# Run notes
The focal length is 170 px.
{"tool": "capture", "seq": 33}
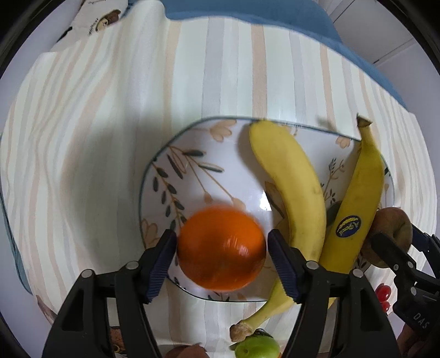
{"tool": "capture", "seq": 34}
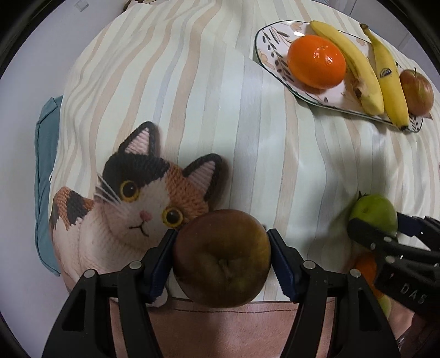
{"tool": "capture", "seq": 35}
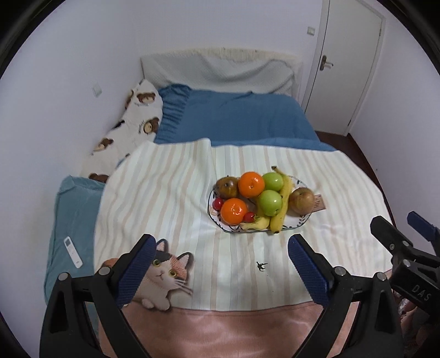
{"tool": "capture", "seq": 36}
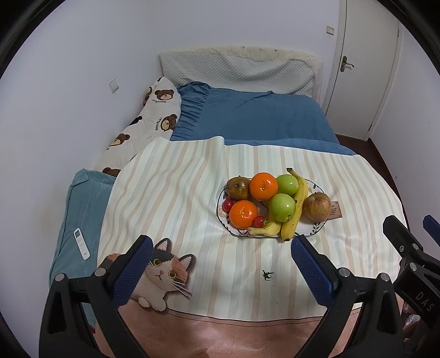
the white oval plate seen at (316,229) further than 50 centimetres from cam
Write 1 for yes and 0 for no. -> 0
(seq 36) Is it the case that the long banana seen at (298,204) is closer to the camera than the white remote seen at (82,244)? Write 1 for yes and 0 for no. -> 1
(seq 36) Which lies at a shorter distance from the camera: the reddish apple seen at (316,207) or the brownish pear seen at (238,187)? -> the reddish apple
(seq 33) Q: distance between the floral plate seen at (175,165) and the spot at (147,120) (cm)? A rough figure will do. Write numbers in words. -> four centimetres
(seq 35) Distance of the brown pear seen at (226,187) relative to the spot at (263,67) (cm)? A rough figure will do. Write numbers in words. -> one hundred forty-six centimetres
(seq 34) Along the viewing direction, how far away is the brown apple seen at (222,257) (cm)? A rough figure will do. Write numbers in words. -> eight centimetres
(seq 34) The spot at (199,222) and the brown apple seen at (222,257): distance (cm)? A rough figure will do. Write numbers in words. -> two centimetres
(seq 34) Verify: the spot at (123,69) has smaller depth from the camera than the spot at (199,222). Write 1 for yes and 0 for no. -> 0
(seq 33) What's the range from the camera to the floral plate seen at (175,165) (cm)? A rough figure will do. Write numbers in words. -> twelve centimetres
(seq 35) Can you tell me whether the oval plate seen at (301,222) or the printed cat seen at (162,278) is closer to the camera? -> the printed cat
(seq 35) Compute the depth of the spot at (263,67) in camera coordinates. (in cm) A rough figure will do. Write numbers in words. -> one hundred twenty-six centimetres
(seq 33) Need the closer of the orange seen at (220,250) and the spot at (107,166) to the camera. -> the orange seen at (220,250)
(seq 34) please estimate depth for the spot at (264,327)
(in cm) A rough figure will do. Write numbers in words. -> ten centimetres
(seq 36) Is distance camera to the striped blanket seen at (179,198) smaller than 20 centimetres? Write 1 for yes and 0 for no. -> 0
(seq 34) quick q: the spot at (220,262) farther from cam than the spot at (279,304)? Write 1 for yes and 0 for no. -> 0
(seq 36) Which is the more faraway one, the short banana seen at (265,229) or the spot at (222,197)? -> the spot at (222,197)
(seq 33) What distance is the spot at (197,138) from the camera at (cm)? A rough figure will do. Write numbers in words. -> thirteen centimetres
